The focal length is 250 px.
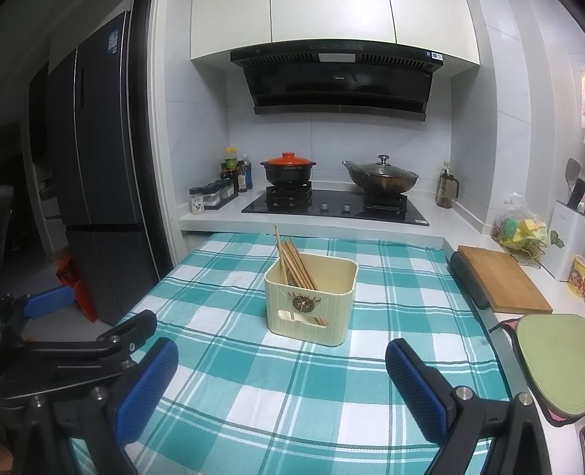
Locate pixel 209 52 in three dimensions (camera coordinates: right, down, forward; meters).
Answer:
(-0.345, -0.830, 0.852)

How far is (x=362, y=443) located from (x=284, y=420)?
0.121 metres

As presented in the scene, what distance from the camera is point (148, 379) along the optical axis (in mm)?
77

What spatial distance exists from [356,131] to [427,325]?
106.8 cm

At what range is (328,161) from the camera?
1329 mm

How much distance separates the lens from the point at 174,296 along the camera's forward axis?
0.586 m

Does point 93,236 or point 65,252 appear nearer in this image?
point 93,236

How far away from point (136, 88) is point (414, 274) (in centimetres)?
115.2

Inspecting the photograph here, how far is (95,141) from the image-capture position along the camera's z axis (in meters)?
0.846

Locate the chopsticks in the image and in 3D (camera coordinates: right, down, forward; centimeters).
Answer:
(294, 263), at (0.4, 5.3, 51.6)

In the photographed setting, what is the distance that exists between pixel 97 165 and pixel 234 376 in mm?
1131

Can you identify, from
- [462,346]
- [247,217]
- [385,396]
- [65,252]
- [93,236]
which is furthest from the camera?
[65,252]

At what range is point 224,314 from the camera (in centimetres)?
52.5

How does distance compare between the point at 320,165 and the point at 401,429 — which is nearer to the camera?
the point at 401,429

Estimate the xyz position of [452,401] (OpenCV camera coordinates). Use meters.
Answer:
(0.058, 0.056, 0.062)

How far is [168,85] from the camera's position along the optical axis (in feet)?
2.555

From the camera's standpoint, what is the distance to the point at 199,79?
0.979m

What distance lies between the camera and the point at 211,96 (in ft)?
3.638
